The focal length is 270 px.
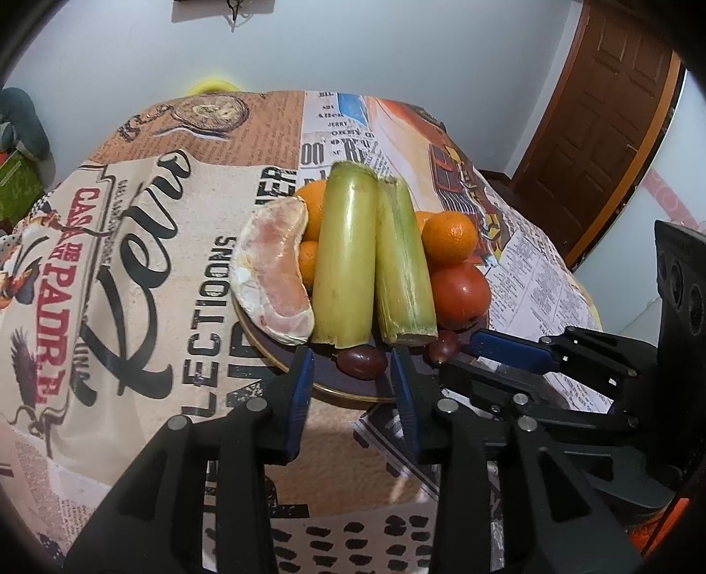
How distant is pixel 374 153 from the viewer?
34.2cm

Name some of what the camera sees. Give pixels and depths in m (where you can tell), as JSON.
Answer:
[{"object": "dark plate", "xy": [336, 393], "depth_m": 0.127}, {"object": "brown door", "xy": [609, 110]}, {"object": "red tomato", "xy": [459, 295], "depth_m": 0.163}, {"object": "peeled pomelo wedge", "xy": [276, 273], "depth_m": 0.151}]

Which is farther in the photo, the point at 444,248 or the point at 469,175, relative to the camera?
the point at 469,175

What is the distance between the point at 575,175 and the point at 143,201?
2160 mm

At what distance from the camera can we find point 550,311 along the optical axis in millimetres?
235

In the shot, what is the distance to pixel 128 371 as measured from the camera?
122 millimetres

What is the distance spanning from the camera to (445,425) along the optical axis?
0.230 ft

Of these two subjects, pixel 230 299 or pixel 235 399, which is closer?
pixel 235 399

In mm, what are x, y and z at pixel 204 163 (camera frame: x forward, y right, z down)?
(263, -176, -143)

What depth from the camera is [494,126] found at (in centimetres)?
145.4

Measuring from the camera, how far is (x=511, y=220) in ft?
1.050

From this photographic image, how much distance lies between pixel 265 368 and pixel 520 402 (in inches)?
5.39

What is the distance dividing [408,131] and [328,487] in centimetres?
45.5

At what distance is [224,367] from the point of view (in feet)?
0.471

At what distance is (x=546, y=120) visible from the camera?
1.332 meters

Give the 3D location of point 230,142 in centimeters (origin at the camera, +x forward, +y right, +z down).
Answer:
(30.1, -16.5, -19.0)

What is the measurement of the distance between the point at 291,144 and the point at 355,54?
0.999 m

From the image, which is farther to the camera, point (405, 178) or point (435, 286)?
point (405, 178)
